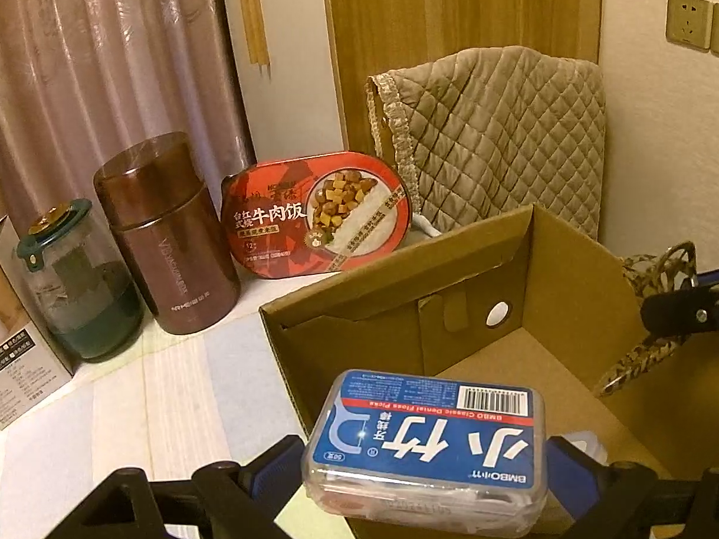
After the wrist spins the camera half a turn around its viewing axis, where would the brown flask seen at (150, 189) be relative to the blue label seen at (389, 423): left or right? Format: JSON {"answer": "right"}
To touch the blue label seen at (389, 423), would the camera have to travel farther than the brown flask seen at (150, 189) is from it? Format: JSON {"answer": "no"}
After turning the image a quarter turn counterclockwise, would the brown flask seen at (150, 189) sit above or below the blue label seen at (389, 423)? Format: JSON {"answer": "below"}
